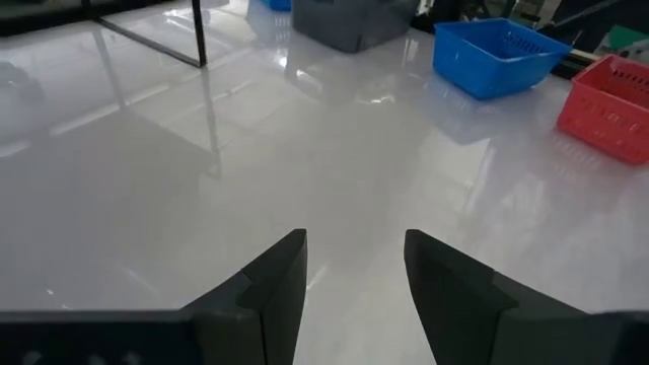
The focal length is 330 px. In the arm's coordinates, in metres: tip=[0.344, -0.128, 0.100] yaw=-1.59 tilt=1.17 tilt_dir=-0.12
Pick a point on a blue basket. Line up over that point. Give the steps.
Blue basket: at (499, 69)
Where the gripper would land: (301, 362)
Gap right in the picture ≈ 0.204 m
Gap up in the picture ≈ 0.306 m
Picture right, in the arm's axes = (cos(yaw), sin(yaw)) = (cos(-1.59), sin(-1.59)) = (-0.019, -1.000)
Picture up, in the arm's axes = (-sin(yaw), cos(yaw)) = (1.000, -0.019)
Move = gap right × picture right + gap up × picture up = 0.204 × (-0.019, -1.000) + 0.306 × (1.000, -0.019) = (0.302, -0.210) m
Target = tip + move = (0.344, -0.128) + (0.302, -0.210) = (0.646, -0.338) m
Length of the move = √(0.302² + (-0.210)²) = 0.368 m
Lined up before the move (within 0.02 m)? 0.368 ≥ 0.02, so no
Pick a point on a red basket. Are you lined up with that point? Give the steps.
Red basket: at (604, 115)
Where the gripper would land: (301, 362)
Gap right in the picture ≈ 0.300 m
Gap up in the picture ≈ 0.237 m
Picture right, in the arm's axes = (cos(yaw), sin(yaw)) = (cos(-1.59), sin(-1.59)) = (-0.019, -1.000)
Picture up, in the arm's axes = (-sin(yaw), cos(yaw)) = (1.000, -0.019)
Move = gap right × picture right + gap up × picture up = 0.300 × (-0.019, -1.000) + 0.237 × (1.000, -0.019) = (0.231, -0.305) m
Target = tip + move = (0.344, -0.128) + (0.231, -0.305) = (0.575, -0.433) m
Length of the move = √(0.231² + (-0.305)²) = 0.383 m
Lined up (within 0.02 m)? 0.383 ≥ 0.02, so no
